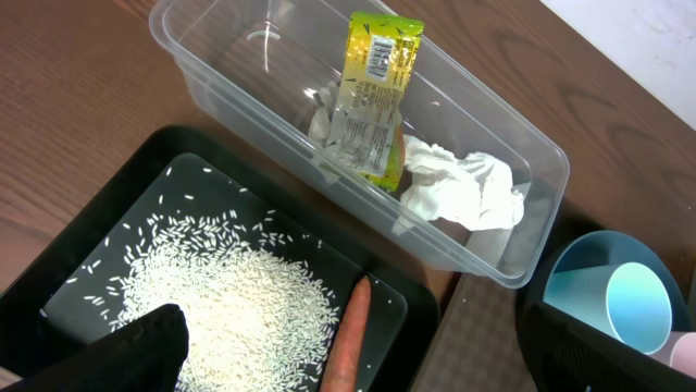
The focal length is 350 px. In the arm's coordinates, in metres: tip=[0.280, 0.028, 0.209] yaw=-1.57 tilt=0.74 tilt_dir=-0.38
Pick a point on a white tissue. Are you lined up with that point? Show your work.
White tissue: pixel (460, 191)
Spot straight below the gripper: (265, 289)
Gap right in the image ~ 0.155 m
Gap up in the image ~ 0.085 m
Image right, in the arm's axes = (cos(yaw), sin(yaw)) = (cos(-1.57), sin(-1.57)) = (0.001, -1.000)
Image up, in the arm's axes = (-sin(yaw), cos(yaw)) = (1.000, 0.001)
Move = gap right * image right + gap up * image up = 0.155 * (0.001, -1.000) + 0.085 * (1.000, 0.001) = (0.085, -0.155) m
New position = tip + move = (0.280, 0.028) + (0.085, -0.155) = (0.365, -0.127) m
Length of the move = sqrt(0.085**2 + (-0.155)**2) = 0.177 m
Lined up (within 0.02 m)? 0.177 >= 0.02, so no
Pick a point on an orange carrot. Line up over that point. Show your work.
Orange carrot: pixel (351, 326)
Spot straight below the gripper: (265, 289)
Gap right in the image ~ 0.071 m
Gap up in the image ~ -0.028 m
Image right, in the arm's axes = (cos(yaw), sin(yaw)) = (cos(-1.57), sin(-1.57)) = (0.001, -1.000)
Image up, in the arm's axes = (-sin(yaw), cos(yaw)) = (1.000, 0.001)
Move = gap right * image right + gap up * image up = 0.071 * (0.001, -1.000) + (-0.028) * (1.000, 0.001) = (-0.028, -0.071) m
New position = tip + move = (0.280, 0.028) + (-0.028, -0.071) = (0.252, -0.043) m
Length of the move = sqrt((-0.028)**2 + (-0.071)**2) = 0.076 m
Lined up before moving (within 0.02 m)? 0.076 >= 0.02, so no
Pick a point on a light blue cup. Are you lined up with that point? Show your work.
Light blue cup: pixel (595, 293)
Spot straight below the gripper: (265, 289)
Gap right in the image ~ 0.272 m
Gap up in the image ~ -0.001 m
Image right, in the arm's axes = (cos(yaw), sin(yaw)) = (cos(-1.57), sin(-1.57)) = (0.001, -1.000)
Image up, in the arm's axes = (-sin(yaw), cos(yaw)) = (1.000, 0.001)
Move = gap right * image right + gap up * image up = 0.272 * (0.001, -1.000) + (-0.001) * (1.000, 0.001) = (-0.001, -0.272) m
New position = tip + move = (0.280, 0.028) + (-0.001, -0.272) = (0.279, -0.244) m
Length of the move = sqrt((-0.001)**2 + (-0.272)**2) = 0.272 m
Lined up (within 0.02 m)? 0.272 >= 0.02, so no
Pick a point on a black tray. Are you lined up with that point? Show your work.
Black tray: pixel (39, 339)
Spot straight below the gripper: (265, 289)
Gap right in the image ~ -0.150 m
Gap up in the image ~ -0.033 m
Image right, in the arm's axes = (cos(yaw), sin(yaw)) = (cos(-1.57), sin(-1.57)) = (0.001, -1.000)
Image up, in the arm's axes = (-sin(yaw), cos(yaw)) = (1.000, 0.001)
Move = gap right * image right + gap up * image up = -0.150 * (0.001, -1.000) + (-0.033) * (1.000, 0.001) = (-0.033, 0.150) m
New position = tip + move = (0.280, 0.028) + (-0.033, 0.150) = (0.247, 0.178) m
Length of the move = sqrt((-0.033)**2 + 0.150**2) = 0.154 m
Lined up (within 0.02 m)? 0.154 >= 0.02, so no
